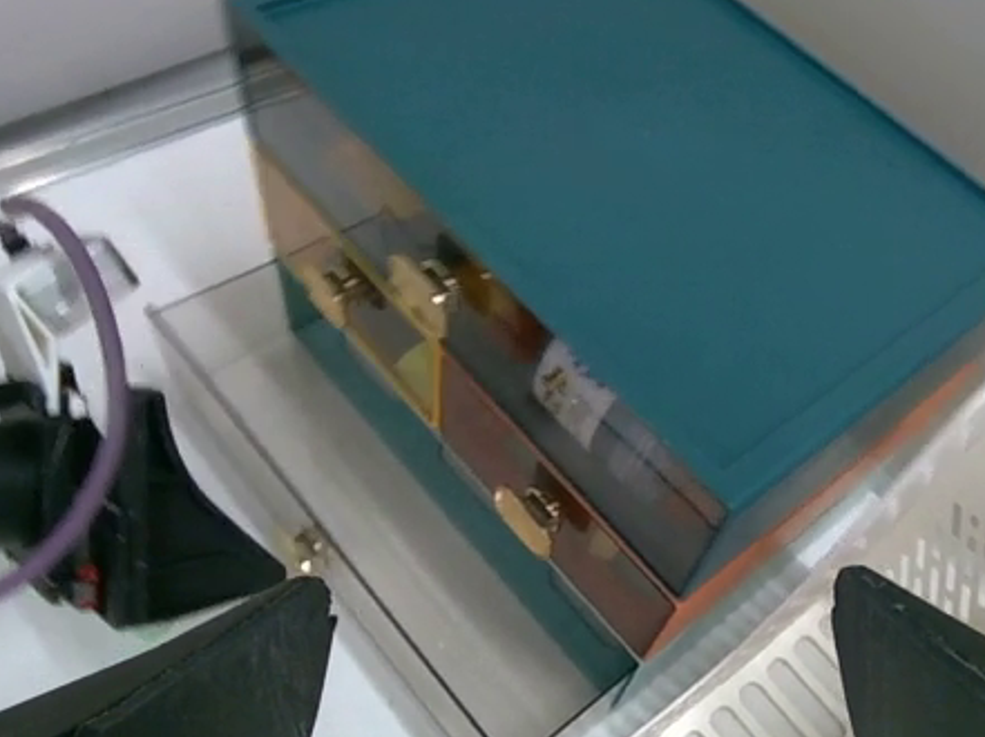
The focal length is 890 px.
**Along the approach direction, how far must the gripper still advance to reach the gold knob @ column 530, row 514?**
6.3 in

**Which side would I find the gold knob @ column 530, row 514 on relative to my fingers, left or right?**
left

